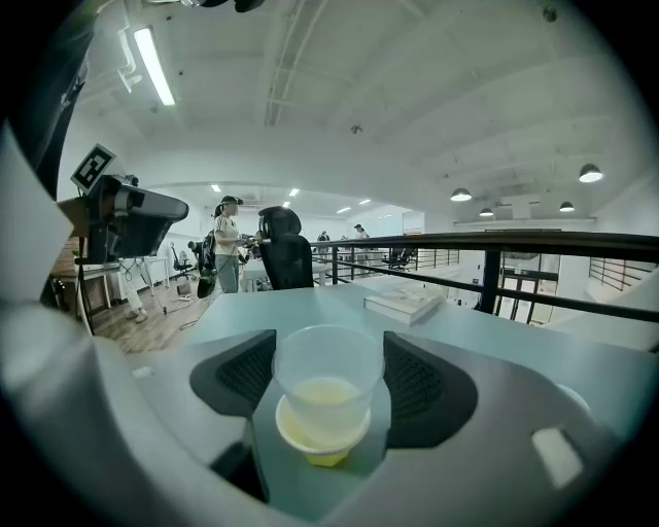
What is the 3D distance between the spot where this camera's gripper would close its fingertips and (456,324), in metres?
0.434

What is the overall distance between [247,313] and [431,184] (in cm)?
622.1

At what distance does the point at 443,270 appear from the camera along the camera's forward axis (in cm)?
519.1

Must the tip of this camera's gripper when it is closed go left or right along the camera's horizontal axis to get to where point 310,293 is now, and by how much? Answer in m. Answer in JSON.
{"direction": "left", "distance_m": 0.079}

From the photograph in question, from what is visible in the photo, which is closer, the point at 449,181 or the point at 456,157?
the point at 456,157

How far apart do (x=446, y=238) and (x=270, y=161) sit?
127.91 inches

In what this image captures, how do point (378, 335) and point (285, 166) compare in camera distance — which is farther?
point (285, 166)

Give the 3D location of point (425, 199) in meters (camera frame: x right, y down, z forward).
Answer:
(3.240, -2.018, 4.632)

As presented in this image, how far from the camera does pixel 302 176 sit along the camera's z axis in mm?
3038

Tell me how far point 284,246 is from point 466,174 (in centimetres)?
607.1

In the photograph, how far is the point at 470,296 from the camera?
5456 mm

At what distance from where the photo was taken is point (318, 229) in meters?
6.297

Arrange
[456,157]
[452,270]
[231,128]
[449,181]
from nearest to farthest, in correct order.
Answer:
[231,128], [456,157], [449,181], [452,270]

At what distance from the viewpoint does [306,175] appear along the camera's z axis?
10.042 ft

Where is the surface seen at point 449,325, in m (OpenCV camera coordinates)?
(0.314, 0.178, 0.334)

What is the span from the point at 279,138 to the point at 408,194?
3840 mm

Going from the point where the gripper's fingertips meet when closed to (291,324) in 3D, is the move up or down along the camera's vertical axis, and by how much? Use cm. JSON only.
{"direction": "down", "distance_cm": 12.4}

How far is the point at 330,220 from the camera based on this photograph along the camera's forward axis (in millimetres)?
6223

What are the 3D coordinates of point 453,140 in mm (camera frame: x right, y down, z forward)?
(2995, -2874, 2639)

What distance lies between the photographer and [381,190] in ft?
12.858

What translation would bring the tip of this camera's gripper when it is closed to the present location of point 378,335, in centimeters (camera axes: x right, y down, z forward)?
(11.9, 12.6, 22.8)

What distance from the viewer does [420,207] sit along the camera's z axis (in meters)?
4.645

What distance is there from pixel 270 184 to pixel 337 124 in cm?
192.7

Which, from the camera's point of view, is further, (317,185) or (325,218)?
(325,218)

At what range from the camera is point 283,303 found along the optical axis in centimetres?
54.8

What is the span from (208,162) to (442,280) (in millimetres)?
3711

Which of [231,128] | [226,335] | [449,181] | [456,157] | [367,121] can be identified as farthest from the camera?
[449,181]
